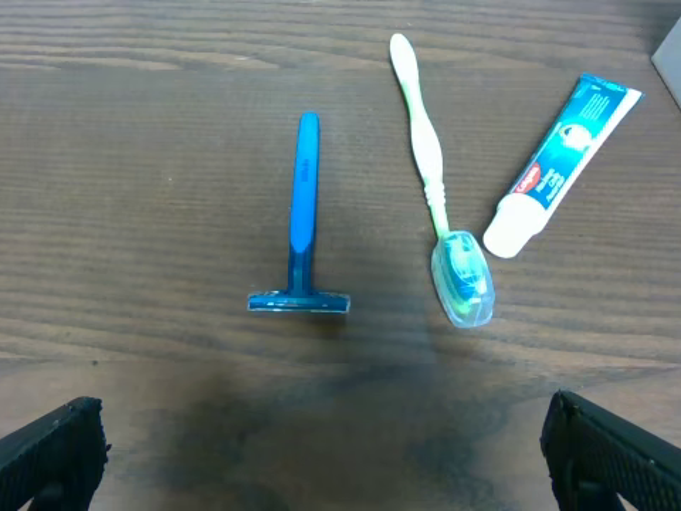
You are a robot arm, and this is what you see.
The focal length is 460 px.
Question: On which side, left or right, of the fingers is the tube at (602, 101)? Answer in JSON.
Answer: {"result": "right"}

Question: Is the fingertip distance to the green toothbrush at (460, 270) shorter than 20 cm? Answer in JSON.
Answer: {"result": true}

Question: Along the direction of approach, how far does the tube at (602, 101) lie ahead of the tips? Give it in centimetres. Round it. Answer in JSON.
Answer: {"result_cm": 18}

